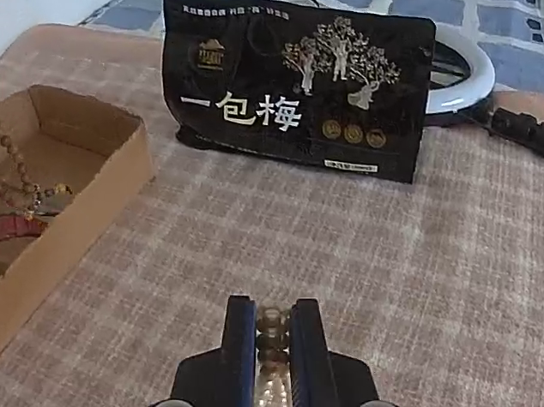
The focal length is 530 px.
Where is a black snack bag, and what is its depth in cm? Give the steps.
Pixel: (299, 92)
Endpoints: (161, 59), (426, 103)
Size in the image = √((426 − 161)² + (103 − 59)²) = 269 px
Actual size ≈ 23.7 cm
Distance from the camera = focal length × actual size / size in the image = 530 × 23.7 / 269 = 46.7 cm
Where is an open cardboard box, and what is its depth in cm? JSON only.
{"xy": [51, 262], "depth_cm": 37.2}
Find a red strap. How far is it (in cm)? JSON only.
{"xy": [11, 225], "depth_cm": 36.0}
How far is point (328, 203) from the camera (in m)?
0.445
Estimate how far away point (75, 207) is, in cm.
37.8
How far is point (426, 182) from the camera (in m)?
0.461
